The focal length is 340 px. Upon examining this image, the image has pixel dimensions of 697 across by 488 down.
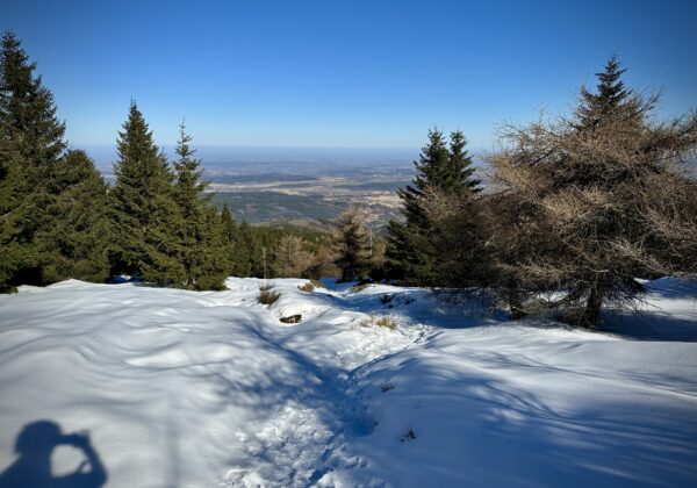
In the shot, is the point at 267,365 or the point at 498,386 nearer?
the point at 498,386

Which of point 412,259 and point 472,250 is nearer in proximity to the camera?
point 472,250

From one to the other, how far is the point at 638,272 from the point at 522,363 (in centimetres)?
477

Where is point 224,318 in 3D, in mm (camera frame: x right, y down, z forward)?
(-3621, 2193, 9914)

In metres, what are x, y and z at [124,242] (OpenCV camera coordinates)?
(-15.52, -0.12, 23.52)

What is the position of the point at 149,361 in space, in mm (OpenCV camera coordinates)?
(-3614, 2139, 6145)

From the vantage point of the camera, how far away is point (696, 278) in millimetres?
7129

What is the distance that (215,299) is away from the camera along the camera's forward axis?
13555 mm

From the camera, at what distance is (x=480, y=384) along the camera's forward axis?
17.4 feet

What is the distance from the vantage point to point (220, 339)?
25.6 ft

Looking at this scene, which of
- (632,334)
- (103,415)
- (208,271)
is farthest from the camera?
(208,271)

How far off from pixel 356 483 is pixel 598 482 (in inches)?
94.9

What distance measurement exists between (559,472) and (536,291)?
7.60m

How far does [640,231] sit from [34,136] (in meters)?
26.2

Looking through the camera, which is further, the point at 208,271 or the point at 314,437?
the point at 208,271

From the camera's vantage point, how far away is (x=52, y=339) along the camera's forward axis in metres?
5.81

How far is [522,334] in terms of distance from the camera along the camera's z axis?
8.82 m

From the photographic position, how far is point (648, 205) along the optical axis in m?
7.68

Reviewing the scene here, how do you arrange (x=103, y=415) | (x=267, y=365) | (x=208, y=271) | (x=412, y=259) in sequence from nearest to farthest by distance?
(x=103, y=415), (x=267, y=365), (x=208, y=271), (x=412, y=259)

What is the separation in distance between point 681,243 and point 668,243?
1.06ft

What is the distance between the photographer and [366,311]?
13.9 meters

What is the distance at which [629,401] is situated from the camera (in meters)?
4.20

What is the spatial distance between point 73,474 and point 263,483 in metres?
1.94
